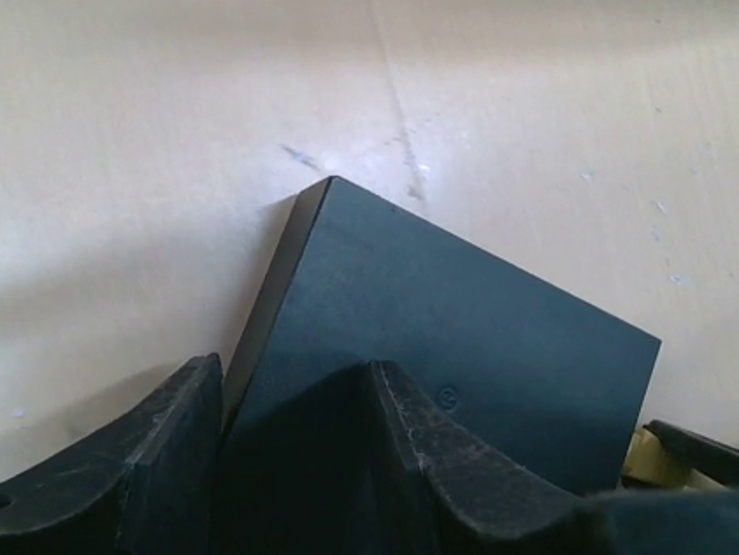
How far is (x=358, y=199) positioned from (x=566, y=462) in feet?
0.269

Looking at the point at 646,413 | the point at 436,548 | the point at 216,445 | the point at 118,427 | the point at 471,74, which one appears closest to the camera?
the point at 436,548

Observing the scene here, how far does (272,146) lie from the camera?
0.554ft

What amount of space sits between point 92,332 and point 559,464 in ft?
0.377

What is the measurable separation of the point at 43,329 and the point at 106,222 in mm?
28

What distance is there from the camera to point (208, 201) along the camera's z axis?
16.2 cm

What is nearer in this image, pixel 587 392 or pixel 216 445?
pixel 216 445

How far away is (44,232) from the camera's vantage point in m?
0.147

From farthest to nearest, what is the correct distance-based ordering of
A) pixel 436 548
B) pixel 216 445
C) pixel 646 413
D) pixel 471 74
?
pixel 646 413 → pixel 471 74 → pixel 216 445 → pixel 436 548

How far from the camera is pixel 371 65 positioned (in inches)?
7.08

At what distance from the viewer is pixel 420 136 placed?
0.185m

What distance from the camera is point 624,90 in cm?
21.2

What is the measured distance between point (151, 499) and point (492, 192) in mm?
134

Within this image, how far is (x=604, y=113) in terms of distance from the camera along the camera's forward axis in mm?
209

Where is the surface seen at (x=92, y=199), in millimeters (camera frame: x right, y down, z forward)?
(-63, -18, 152)

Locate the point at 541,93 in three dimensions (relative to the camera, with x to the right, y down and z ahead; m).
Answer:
(0.049, -0.052, 0.201)

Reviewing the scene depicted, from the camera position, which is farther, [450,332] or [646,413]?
[646,413]

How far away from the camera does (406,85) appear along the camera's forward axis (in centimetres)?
18.4

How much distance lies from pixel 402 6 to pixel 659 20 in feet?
0.288

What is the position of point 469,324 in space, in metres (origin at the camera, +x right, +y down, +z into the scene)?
(0.023, 0.011, 0.160)

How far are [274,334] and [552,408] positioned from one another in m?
0.071

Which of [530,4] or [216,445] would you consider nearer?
[216,445]

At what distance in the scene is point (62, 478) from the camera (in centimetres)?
8.1
